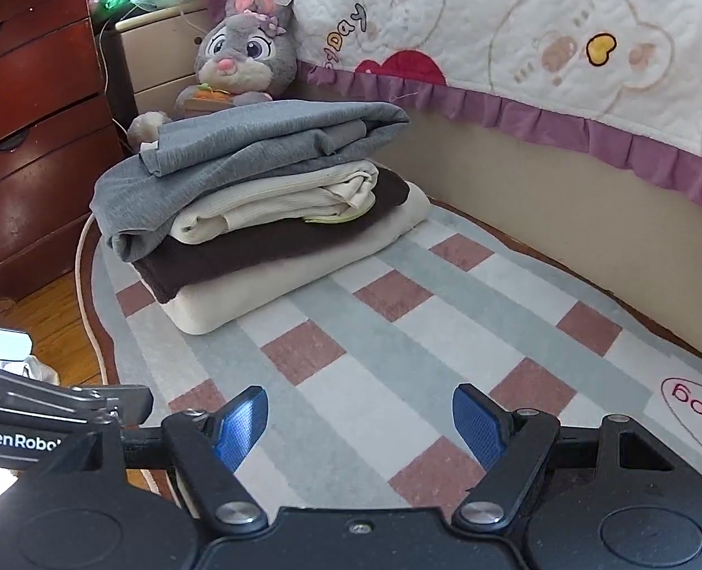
<question>Give the depth of the purple-frilled quilt near <587, 69> relative to the camera. Report lengths in cm. Just the number.</question>
<answer>37.5</answer>
<question>Which object, the grey plush rabbit near <240, 52> or the checked rug near <421, 336>, has more distance to the camera?</question>
<answer>grey plush rabbit</answer>
<question>Is the spot at pixel <354, 291> more than 30 cm from where the picture was taken?</question>
<answer>Yep.</answer>
